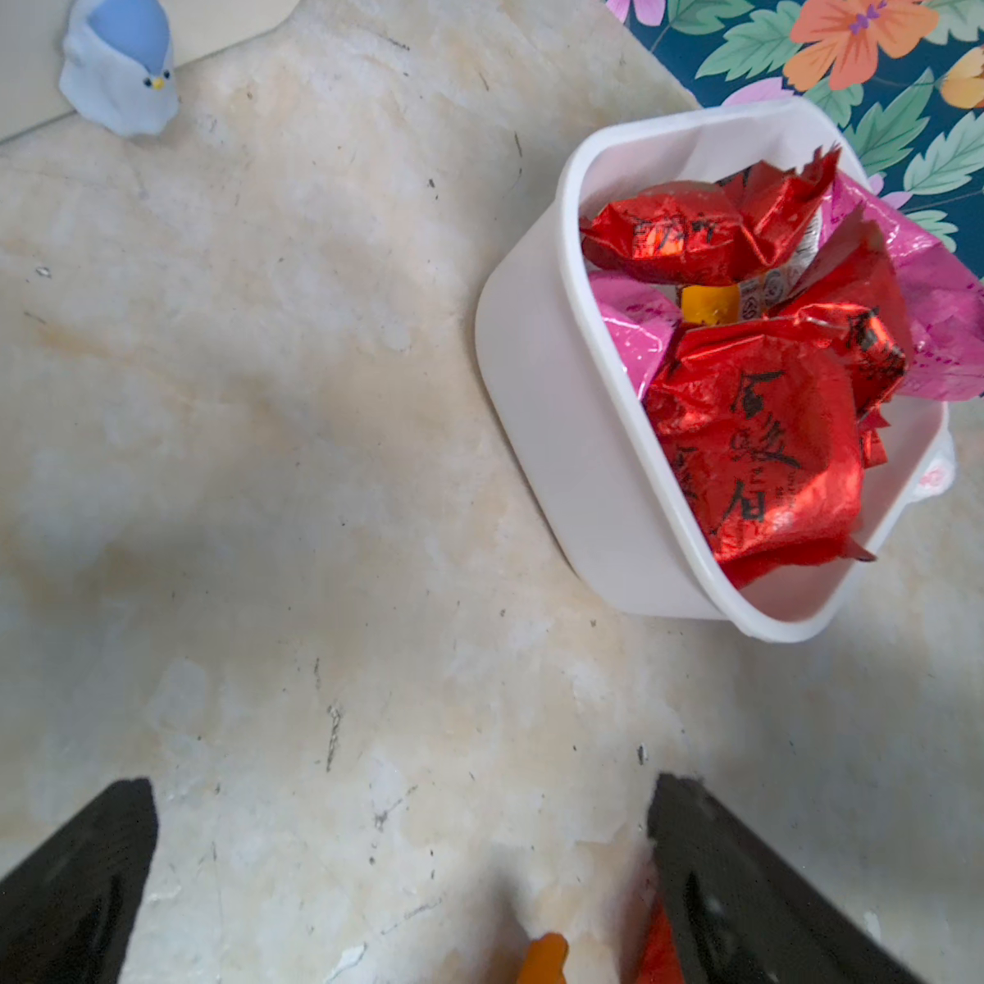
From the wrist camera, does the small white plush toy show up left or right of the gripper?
Left
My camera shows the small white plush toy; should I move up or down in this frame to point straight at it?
Up
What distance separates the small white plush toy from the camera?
Approximately 13.7 cm
